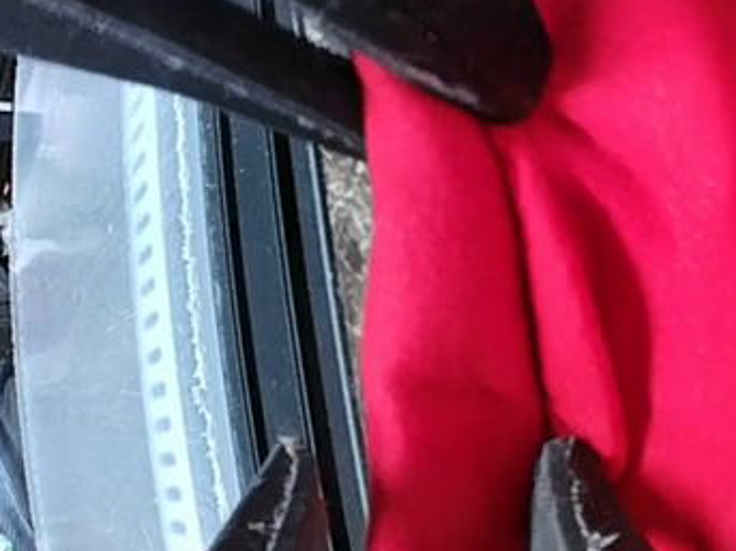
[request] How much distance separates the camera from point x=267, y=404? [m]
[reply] 0.167 m
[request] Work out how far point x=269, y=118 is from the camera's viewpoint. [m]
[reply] 0.082 m
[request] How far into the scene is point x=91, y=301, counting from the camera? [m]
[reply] 0.299 m
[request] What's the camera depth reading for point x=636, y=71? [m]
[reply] 0.074 m
